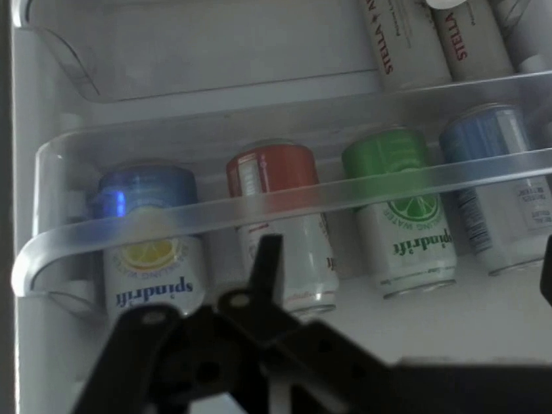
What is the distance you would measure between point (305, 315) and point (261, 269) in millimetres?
203

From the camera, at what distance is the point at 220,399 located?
0.348 meters

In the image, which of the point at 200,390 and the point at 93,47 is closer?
the point at 200,390

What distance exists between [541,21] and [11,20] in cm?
42.6

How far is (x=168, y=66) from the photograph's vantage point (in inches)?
16.34

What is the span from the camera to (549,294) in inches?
5.91

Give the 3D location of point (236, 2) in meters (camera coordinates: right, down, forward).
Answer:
(-0.035, -0.189, 0.448)

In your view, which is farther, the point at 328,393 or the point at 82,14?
the point at 82,14

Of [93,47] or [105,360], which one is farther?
[93,47]

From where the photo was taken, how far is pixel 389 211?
335mm

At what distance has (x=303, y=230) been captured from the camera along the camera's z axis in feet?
1.027

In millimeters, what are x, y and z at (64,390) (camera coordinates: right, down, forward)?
(-119, 104, 290)

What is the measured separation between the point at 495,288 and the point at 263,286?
0.319 meters

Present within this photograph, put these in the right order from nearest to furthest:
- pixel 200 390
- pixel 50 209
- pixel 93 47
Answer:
1. pixel 200 390
2. pixel 50 209
3. pixel 93 47

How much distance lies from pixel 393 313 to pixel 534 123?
7.61 inches

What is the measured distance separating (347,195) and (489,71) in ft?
0.641

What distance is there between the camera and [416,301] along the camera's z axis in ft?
1.230

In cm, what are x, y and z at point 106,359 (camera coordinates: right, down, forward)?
(-3.3, 3.0, 9.9)

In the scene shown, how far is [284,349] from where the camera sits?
9.2 cm

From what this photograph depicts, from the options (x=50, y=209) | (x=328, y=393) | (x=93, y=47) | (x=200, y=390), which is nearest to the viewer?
(x=328, y=393)

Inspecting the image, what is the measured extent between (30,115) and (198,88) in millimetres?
133

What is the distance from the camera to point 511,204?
34.3 centimetres

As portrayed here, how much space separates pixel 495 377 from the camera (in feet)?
0.295
